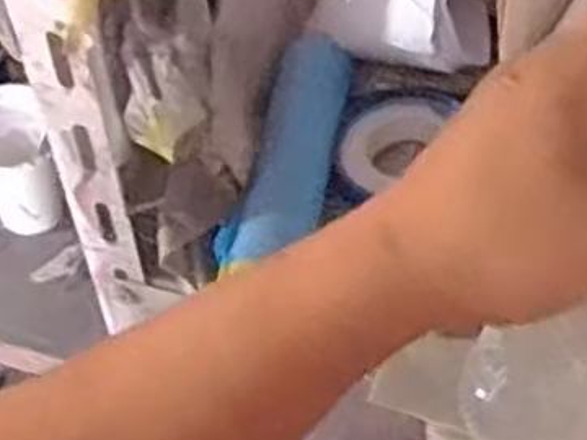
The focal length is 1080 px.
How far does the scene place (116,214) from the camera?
0.51 metres

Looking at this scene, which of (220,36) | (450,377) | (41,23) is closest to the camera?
(41,23)

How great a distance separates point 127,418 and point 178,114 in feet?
0.83

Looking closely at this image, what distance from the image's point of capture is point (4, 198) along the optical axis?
2.746 feet

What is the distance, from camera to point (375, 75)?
562 millimetres

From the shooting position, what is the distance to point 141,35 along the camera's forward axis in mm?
543

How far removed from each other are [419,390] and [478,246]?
20.6 centimetres

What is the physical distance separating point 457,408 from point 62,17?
23.9 cm

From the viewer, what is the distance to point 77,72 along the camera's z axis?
17.25 inches

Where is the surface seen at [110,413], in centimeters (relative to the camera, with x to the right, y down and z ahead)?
(-5.1, 5.4, 30.3)

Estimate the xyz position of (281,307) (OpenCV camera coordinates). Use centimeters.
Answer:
(-0.3, 2.5, 30.3)

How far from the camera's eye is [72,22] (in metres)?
0.41

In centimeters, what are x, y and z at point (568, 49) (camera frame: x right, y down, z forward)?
(8.1, -5.0, 31.4)

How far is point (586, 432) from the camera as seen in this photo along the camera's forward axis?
45.9cm

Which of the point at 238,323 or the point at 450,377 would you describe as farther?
the point at 450,377

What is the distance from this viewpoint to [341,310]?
0.30 meters

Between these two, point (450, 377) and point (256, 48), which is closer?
point (450, 377)

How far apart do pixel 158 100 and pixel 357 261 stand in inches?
10.22

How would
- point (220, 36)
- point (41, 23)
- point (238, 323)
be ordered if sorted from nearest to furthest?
point (238, 323) → point (41, 23) → point (220, 36)

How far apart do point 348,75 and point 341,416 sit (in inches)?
13.17

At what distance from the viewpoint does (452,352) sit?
1.602 feet

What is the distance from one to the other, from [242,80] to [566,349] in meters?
0.21

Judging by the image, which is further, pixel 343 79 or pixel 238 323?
pixel 343 79
